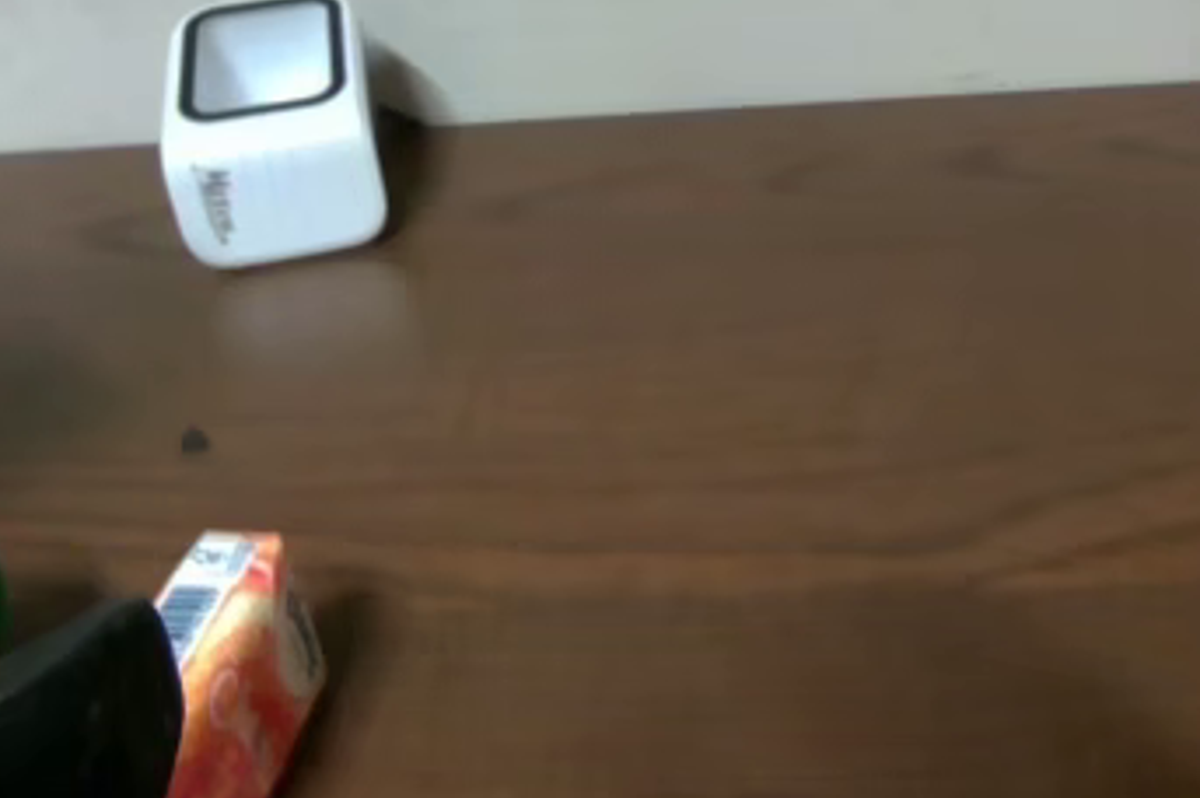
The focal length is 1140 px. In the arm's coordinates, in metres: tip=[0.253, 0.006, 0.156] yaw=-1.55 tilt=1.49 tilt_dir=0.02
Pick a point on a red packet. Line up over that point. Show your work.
Red packet: pixel (239, 628)
Going straight down, the gripper lands: below the image
Offset right in the image ≈ -0.122 m
Offset up in the image ≈ 0.117 m
Image right, in the arm's axes = (cos(yaw), sin(yaw)) = (cos(-1.55), sin(-1.55)) = (0.021, -1.000)
Image up, in the arm's axes = (-sin(yaw), cos(yaw)) = (1.000, 0.021)
Move = offset right × image right + offset up × image up = -0.122 × (0.021, -1.000) + 0.117 × (1.000, 0.021) = (0.114, 0.124) m
Goal = tip + move = (0.253, 0.006) + (0.114, 0.124) = (0.367, 0.130) m
Length of the move = √(0.114² + 0.124²) = 0.168 m
Already lined up (within 0.02 m)? 0.168 ≥ 0.02, so no
